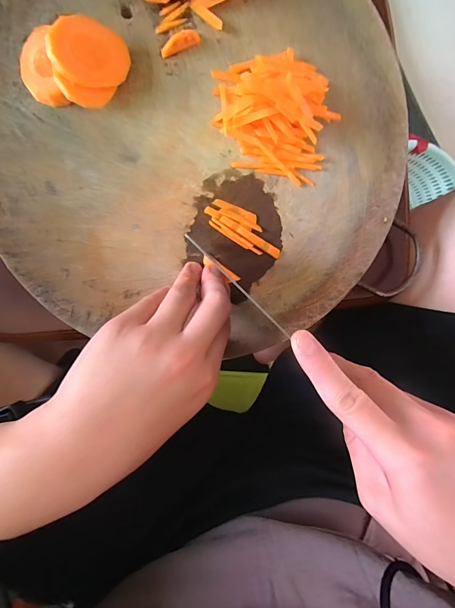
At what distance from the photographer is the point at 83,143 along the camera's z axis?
24.6cm

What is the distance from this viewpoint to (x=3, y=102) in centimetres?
23.7

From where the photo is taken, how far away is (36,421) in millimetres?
170

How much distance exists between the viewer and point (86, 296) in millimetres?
257

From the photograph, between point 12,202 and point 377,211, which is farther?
point 377,211

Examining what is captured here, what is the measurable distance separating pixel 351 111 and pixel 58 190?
24.0cm

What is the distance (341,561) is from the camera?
9.55 inches

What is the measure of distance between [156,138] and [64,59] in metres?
0.073

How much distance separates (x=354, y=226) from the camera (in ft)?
0.903

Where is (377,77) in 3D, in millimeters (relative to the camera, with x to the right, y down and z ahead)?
(122, -184, 264)

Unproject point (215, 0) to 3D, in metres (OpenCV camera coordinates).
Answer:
(-0.009, -0.220, 0.236)

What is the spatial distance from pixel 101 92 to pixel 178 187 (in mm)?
83

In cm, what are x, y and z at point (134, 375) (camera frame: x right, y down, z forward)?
(-5.0, 3.9, 17.7)

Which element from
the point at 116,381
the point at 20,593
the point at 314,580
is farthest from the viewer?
the point at 20,593

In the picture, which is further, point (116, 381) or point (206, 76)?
point (206, 76)

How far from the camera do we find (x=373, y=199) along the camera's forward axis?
0.275 metres

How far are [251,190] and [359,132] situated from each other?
0.101 meters

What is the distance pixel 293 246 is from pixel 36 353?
0.277 m

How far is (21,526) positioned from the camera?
16.6 centimetres

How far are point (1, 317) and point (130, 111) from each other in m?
0.223

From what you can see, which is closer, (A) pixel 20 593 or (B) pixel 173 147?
(B) pixel 173 147

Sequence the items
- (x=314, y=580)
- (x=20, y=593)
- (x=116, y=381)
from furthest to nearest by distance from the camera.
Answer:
(x=20, y=593) > (x=314, y=580) > (x=116, y=381)

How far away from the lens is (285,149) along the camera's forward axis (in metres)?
0.257
